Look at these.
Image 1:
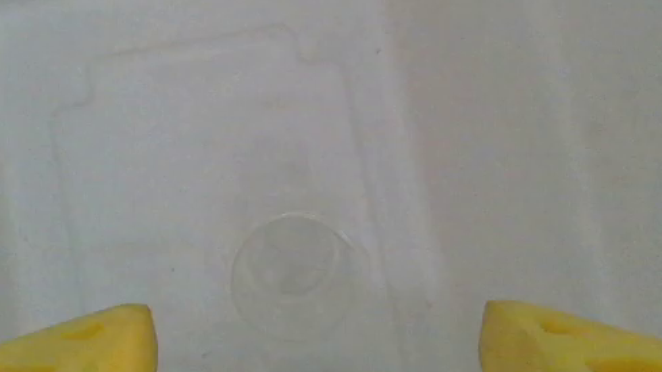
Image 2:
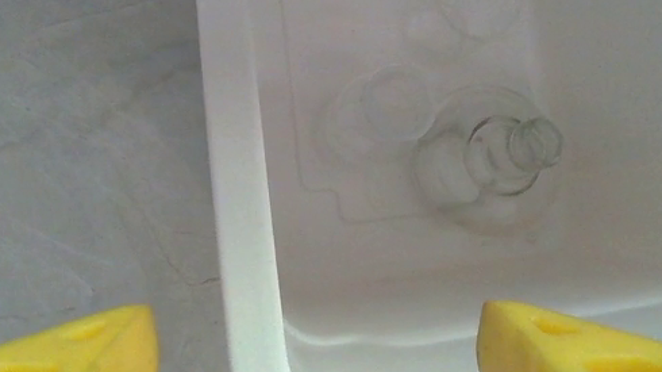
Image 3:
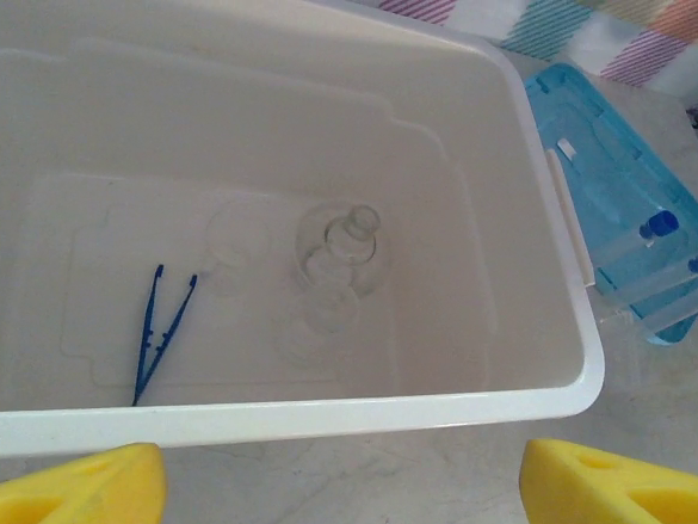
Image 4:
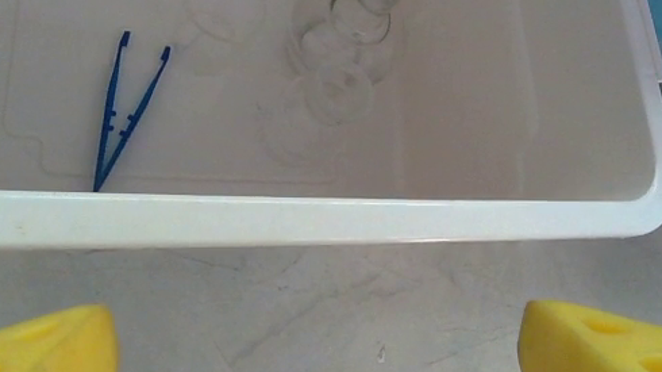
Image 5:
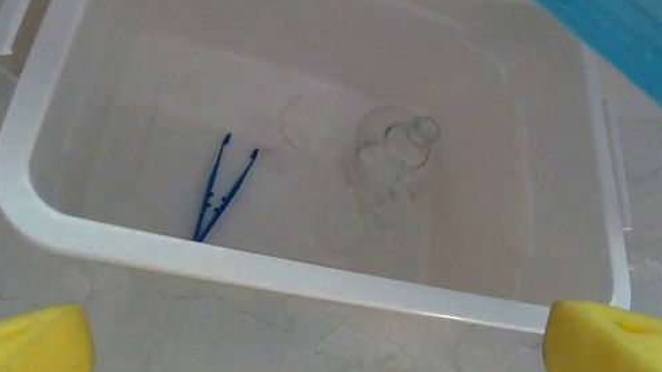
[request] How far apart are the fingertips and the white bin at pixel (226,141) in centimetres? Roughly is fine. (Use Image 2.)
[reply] Around 5cm.
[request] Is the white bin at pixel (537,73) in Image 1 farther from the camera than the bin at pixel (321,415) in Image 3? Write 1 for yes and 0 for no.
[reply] 0
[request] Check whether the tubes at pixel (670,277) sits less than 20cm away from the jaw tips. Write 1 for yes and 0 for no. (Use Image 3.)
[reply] 0
